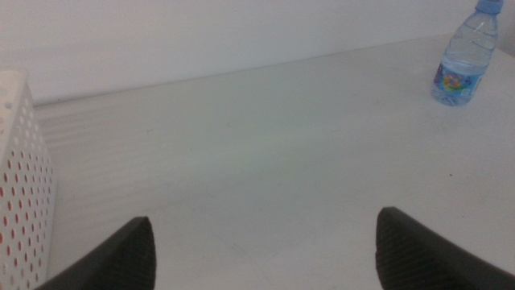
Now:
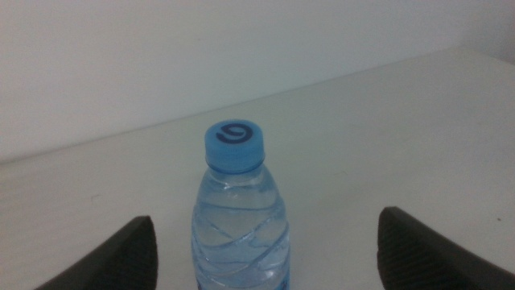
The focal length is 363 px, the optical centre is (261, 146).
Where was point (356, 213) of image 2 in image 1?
[348, 159]
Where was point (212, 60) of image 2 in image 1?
[244, 27]
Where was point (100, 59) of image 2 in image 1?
[156, 22]
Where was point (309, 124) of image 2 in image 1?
[321, 87]
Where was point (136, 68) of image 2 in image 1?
[183, 31]
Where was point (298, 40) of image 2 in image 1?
[319, 13]
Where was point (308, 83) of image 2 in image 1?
[325, 50]
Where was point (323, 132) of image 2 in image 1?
[332, 95]
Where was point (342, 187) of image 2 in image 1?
[340, 140]
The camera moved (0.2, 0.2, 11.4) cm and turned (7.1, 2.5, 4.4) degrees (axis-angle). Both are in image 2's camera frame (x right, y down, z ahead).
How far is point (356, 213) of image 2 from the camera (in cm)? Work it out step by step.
Match in image 1: (348, 159)
Lens distortion: small
Corrected for the turn = (348, 159) rotated by (-7.1, -2.5, -4.4) degrees = (335, 198)
Shift in x = 335 - 356 = -21 px
Pixels from centre = 335 - 261 = 74 px
Depth = (focal length · move right - pixels from centre · move ahead) / shift = (363 · 0.2 - 74 · 11.4) / (-21) = (72.6 - 843.6) / (-21) = -771 / (-21) = 36.7 cm
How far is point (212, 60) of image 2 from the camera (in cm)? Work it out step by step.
Match in image 1: (244, 27)
Lens distortion: small
Corrected for the turn = (244, 27) rotated by (-7.1, -2.5, -4.4) degrees = (222, 77)
Shift in y = 77 - 60 = 17 px
Pixels from centre = 77 - 146 = -69 px
Depth = (focal length · move down - pixels from centre · move ahead) / shift = (363 · 0.2 - (-69) · 11.4) / 17 = (72.6 - (-786.6)) / 17 = 859.2 / 17 = 50.5 cm
